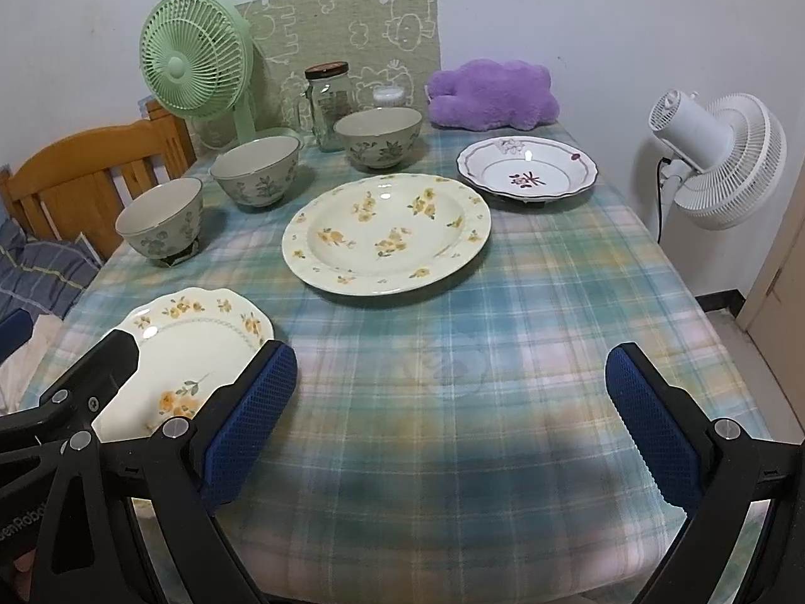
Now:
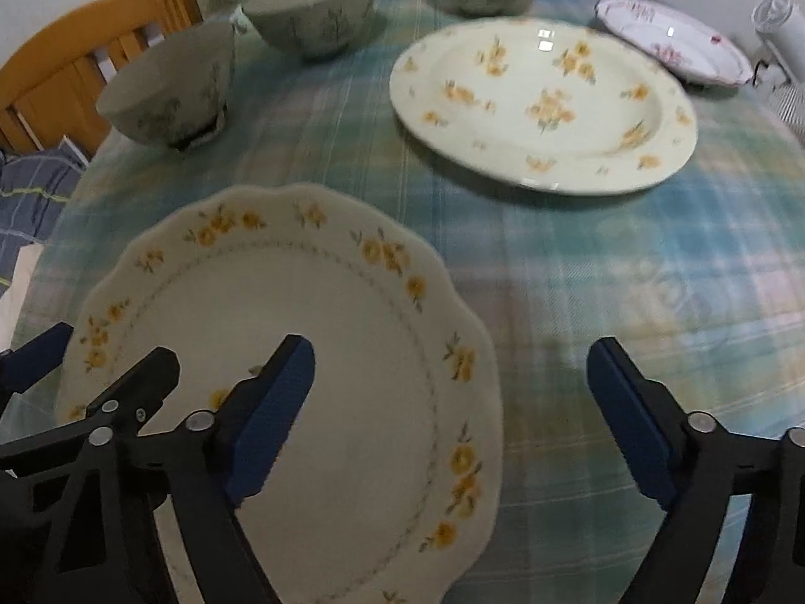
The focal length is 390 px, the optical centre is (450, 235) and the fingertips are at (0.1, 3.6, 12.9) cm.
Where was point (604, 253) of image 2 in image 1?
[391, 334]
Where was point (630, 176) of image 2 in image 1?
[402, 283]
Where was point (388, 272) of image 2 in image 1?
[253, 335]
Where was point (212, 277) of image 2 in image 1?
[174, 335]
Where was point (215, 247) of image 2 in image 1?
[178, 319]
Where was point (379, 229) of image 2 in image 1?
[251, 313]
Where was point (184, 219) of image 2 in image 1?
[163, 302]
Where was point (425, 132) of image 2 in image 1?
[291, 262]
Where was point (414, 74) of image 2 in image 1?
[302, 224]
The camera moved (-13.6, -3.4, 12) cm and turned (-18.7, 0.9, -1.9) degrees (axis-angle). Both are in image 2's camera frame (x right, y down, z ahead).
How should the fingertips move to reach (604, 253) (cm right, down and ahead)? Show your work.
Match in image 1: (391, 334)
Lens distortion: small
Without the rotation = (391, 334) rotated by (18.7, -0.9, 1.9) degrees = (385, 203)
Parallax in x = 385 − 604 = -219 px
Pixels from centre = 385 − 450 = -65 px
Depth = (focal length × move right − pixels from centre × move ahead) / parallax = (390 × (-13.6) − (-65) × 12) / (-219) = (-5304 − (-780)) / (-219) = -4524 / (-219) = 20.7 cm
Right of the camera ≈ 8.6 cm
Down from the camera ≈ 1.0 cm
Offset = (right, down, depth) − fingertips = (8.6, 1.0, 20.7) − (0.1, 3.6, 12.9) = (8.5, -2.6, 7.8) cm
Is that point where the fingertips would close? no
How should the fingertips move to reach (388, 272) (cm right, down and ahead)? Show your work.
Match in image 1: (253, 335)
Lens distortion: too large to triangulate
Estimated depth ≈ 16.5 cm
Right of the camera = (x − centre x) × depth / focal length = (388 − 450) × 16.5 / 390 = -2.6 cm
Down from the camera = (y − centre y) × depth / focal length = (272 − 235) × 16.5 / 390 = 1.6 cm
Offset = (right, down, depth) − fingertips = (-2.6, 1.6, 16.5) − (0.1, 3.6, 12.9) = (-2.7, -2.0, 3.6) cm
Is that point where the fingertips would close? no
